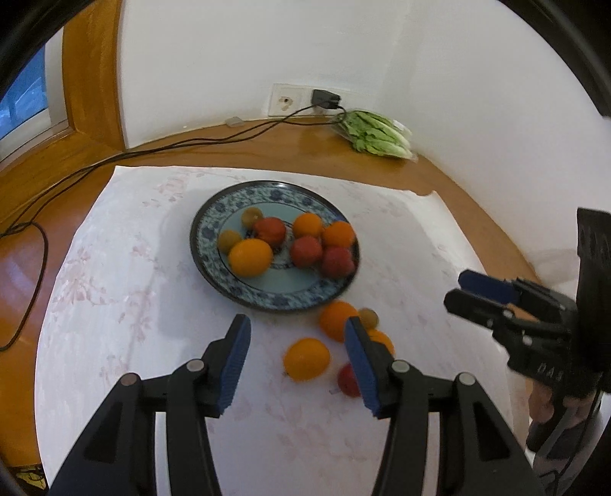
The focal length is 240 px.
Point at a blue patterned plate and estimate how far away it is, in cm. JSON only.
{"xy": [287, 288], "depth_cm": 21.6}
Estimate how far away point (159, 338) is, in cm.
16.2
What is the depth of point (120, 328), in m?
0.155
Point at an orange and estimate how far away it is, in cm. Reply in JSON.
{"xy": [249, 257], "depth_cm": 19.4}
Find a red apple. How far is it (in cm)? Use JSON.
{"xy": [346, 381], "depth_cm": 15.9}
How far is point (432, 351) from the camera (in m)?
0.212
